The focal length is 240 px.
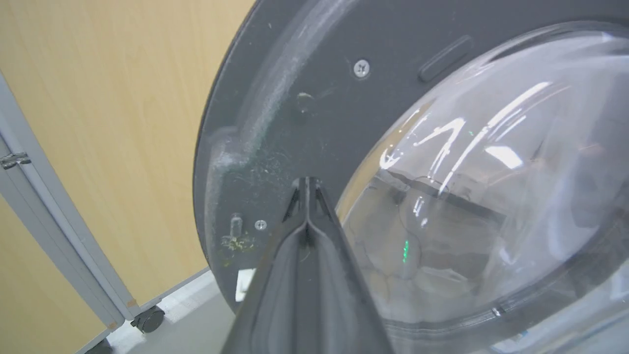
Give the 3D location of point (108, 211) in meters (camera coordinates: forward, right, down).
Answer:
(0.371, -0.322, 0.064)

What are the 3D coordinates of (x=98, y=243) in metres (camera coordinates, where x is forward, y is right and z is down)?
(0.381, -0.349, 0.118)

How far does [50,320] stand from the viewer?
14.71 inches

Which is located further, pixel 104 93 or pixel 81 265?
pixel 81 265

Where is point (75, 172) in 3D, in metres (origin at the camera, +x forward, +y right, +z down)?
(0.324, -0.331, 0.002)

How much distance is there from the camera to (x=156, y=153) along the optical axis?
1.247ft

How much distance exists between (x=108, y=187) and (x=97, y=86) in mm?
150

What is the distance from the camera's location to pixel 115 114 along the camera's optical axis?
12.83 inches

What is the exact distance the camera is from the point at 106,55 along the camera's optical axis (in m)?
0.296

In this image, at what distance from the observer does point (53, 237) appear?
33.7 cm

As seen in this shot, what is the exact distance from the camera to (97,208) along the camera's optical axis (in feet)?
1.181

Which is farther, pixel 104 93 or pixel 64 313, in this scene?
pixel 64 313

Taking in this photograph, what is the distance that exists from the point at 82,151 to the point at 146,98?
111 millimetres

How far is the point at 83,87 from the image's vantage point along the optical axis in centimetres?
29.3

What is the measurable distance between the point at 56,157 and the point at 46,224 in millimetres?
108

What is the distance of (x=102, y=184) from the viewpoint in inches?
13.83

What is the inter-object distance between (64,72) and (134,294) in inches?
16.17

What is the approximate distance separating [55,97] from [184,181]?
204mm

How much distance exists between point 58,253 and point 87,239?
0.042 metres

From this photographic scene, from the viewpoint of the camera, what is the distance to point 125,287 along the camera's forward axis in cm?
44.1
